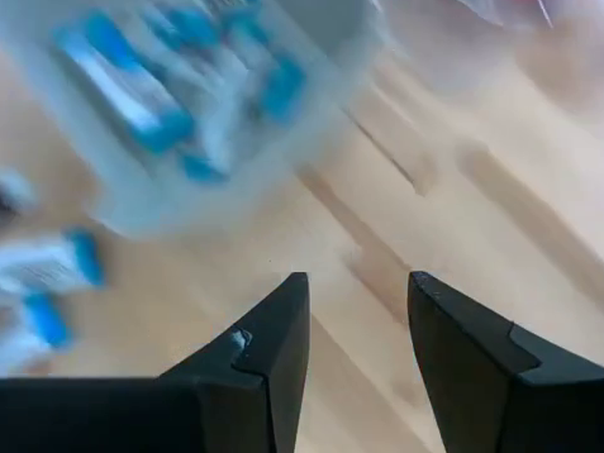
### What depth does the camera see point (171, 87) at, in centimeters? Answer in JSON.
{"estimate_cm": 24.5}

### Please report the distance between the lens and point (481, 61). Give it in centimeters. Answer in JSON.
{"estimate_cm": 22.6}

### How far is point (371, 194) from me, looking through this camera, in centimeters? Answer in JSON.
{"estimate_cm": 22.7}

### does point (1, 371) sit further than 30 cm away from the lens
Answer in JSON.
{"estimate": false}

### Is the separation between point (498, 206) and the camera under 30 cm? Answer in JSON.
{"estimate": true}

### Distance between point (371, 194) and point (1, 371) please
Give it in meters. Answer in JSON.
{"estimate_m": 0.224}

